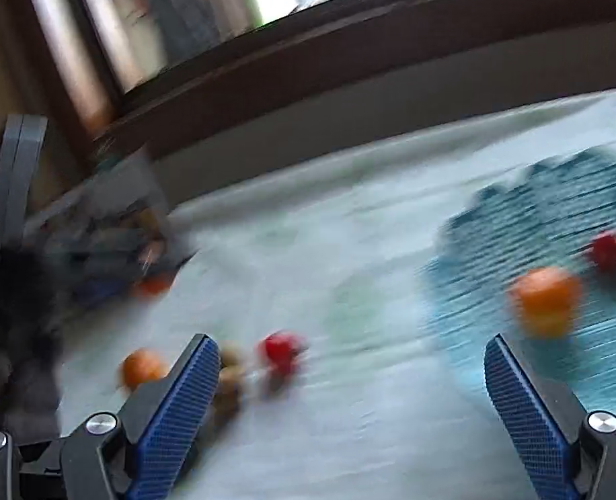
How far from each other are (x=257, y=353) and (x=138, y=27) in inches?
50.92

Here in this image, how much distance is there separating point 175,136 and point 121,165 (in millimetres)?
401

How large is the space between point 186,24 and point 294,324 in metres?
1.156

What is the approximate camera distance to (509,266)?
0.748ft

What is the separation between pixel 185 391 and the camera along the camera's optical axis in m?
0.096

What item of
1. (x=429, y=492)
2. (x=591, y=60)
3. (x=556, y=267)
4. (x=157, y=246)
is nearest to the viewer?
(x=429, y=492)

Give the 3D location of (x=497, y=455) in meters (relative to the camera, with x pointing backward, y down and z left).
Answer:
(-0.158, 0.095, -0.084)

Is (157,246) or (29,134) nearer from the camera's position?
(29,134)

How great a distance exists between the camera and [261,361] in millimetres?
281

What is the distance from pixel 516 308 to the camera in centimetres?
19.0

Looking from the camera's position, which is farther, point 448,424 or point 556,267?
point 556,267

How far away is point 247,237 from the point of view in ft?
1.469

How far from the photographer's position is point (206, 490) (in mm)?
204

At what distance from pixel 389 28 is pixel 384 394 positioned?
64.8cm

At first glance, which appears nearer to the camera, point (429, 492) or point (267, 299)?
point (429, 492)

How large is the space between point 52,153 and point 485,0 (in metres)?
0.989

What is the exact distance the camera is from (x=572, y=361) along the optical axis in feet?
0.570

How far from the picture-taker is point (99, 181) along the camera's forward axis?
0.446m

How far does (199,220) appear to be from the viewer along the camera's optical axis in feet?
1.749

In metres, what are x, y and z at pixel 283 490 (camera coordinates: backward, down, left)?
(-0.188, 0.124, 0.015)

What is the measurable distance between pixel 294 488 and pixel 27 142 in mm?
233

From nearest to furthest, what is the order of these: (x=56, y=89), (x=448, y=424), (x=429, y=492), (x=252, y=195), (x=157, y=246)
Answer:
(x=429, y=492), (x=448, y=424), (x=157, y=246), (x=252, y=195), (x=56, y=89)

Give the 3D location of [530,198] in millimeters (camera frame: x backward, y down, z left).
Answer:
(-239, -33, -143)
